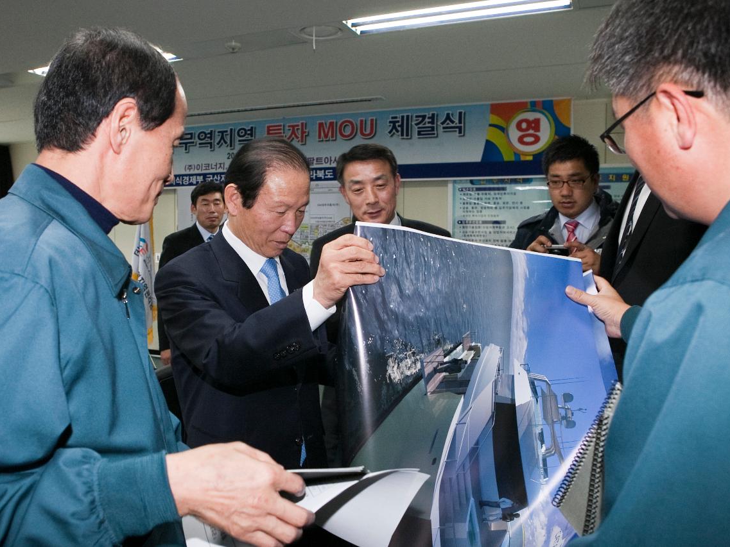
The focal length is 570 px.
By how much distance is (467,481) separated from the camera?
110cm

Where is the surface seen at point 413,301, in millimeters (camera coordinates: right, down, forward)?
(100, 58, 1187)

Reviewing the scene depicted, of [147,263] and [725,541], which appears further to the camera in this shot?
[147,263]

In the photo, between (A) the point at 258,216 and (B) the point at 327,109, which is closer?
(A) the point at 258,216

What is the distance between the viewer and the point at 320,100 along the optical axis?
5665mm

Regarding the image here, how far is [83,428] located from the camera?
77 centimetres

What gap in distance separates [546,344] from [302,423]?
71 cm

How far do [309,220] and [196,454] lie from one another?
5712 mm

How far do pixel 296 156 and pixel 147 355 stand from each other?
0.95 meters

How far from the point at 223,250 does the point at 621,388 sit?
1217 mm

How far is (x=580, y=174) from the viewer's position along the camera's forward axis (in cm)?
300

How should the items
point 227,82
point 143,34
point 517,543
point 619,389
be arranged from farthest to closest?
point 227,82 > point 143,34 > point 517,543 > point 619,389

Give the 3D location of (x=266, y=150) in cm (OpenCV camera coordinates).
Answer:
(-30, -37, 172)

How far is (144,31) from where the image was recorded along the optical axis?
3.71 meters

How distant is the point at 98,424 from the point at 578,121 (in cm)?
560

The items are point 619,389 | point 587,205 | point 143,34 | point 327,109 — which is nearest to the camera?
point 619,389

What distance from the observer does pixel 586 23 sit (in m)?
3.56

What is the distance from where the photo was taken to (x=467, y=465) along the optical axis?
3.61 feet

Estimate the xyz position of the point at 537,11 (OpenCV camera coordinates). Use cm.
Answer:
(102, -154, 341)

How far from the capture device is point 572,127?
539cm

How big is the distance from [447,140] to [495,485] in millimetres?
5017

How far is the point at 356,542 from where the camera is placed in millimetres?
1012

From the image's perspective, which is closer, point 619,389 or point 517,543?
point 619,389
